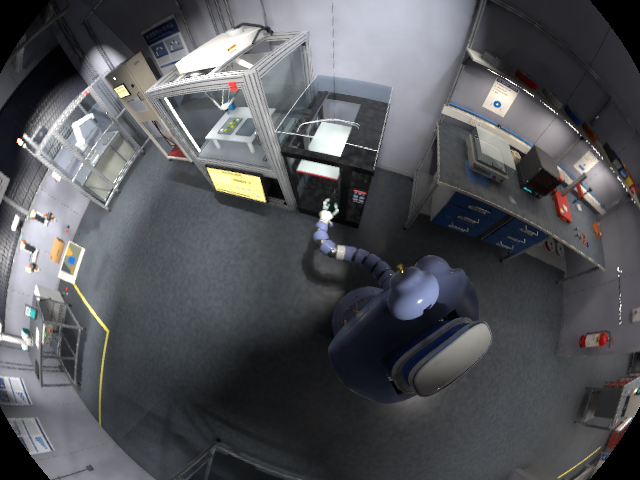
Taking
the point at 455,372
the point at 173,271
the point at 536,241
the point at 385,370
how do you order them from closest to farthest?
the point at 455,372
the point at 385,370
the point at 536,241
the point at 173,271

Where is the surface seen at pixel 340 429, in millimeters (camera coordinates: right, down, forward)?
(178, 1642, 1376)

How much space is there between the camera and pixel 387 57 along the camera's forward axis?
1101mm

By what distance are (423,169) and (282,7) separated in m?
1.98

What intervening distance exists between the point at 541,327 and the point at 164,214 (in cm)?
484.6

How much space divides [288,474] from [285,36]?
3.57 m

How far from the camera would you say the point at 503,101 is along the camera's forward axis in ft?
3.14

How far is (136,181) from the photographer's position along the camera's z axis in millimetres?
2516

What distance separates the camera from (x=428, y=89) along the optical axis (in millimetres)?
1214

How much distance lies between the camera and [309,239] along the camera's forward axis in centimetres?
200.9

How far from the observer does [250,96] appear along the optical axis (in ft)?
2.96

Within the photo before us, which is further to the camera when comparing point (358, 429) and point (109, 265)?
point (109, 265)

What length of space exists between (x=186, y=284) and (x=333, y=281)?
148.8cm

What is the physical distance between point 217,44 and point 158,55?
1.43 metres

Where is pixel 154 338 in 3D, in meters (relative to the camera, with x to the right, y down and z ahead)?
(-1.789, 1.065, 1.703)

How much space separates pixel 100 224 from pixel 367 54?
14.150 ft

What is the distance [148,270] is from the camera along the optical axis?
6.497ft

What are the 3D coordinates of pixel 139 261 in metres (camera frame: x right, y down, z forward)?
(-2.225, 0.265, 2.027)

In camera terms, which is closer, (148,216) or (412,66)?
(412,66)

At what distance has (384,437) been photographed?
1.31 m

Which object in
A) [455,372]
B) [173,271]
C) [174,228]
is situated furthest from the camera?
[174,228]

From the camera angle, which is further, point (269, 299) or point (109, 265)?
point (109, 265)

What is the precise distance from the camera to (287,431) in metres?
1.38
